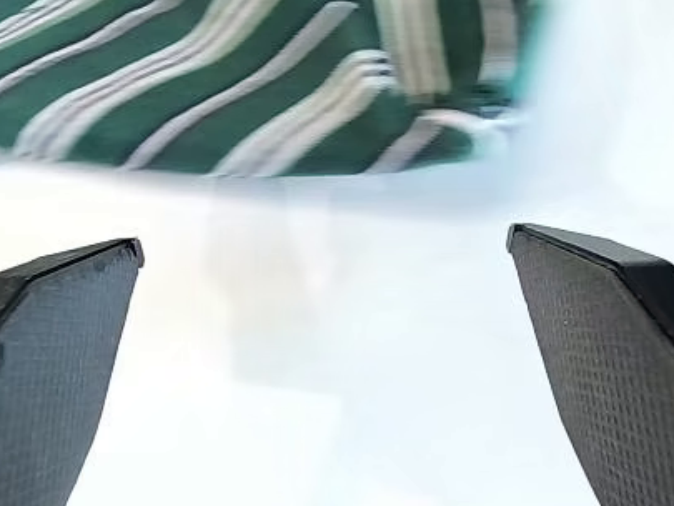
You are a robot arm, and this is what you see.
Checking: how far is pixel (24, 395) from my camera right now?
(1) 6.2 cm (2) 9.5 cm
(1) 6.2 cm
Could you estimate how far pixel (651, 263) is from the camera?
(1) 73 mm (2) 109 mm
(1) 73 mm
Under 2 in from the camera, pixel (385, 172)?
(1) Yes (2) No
(2) No
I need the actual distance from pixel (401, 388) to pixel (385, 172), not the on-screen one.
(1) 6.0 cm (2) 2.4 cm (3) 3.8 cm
(1) 6.0 cm
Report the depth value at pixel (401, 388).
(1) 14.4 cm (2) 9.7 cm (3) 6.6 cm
(1) 14.4 cm
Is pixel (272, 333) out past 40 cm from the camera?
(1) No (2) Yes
(1) No
